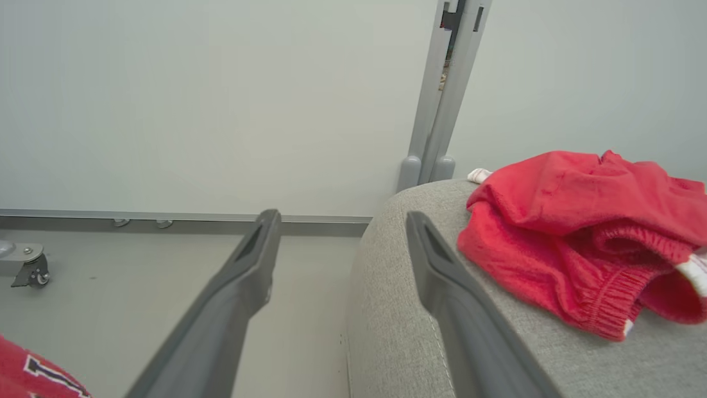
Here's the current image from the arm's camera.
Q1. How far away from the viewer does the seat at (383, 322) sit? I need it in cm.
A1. I'd estimate 26.8 cm.

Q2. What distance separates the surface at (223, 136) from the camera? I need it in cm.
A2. I'd say 58.7 cm.

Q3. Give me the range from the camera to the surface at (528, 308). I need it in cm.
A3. Approximately 21.2 cm.

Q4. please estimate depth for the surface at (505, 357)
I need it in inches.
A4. It's about 2.3 in away.

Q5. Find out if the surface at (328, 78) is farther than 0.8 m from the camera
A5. Nope

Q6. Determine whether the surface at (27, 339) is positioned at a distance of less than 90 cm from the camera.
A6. Yep

